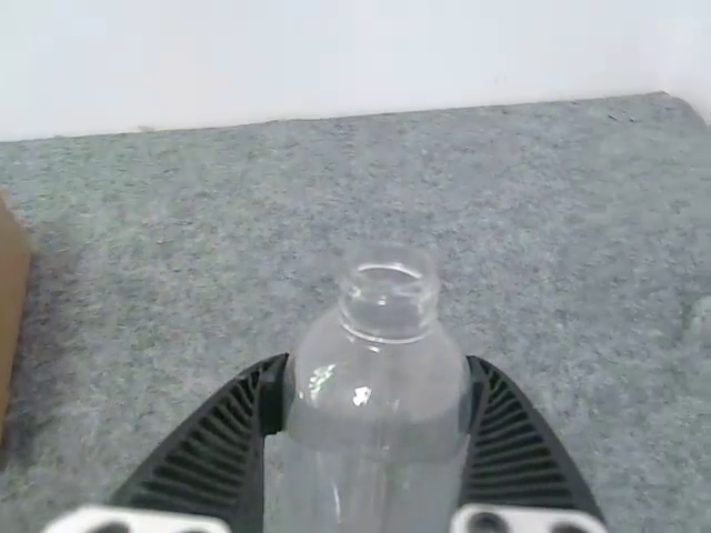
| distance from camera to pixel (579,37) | 44.7cm. |
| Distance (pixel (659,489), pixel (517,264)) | 14.7cm. |
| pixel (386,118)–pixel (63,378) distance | 31.7cm. |
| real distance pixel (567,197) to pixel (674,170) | 10.7cm. |
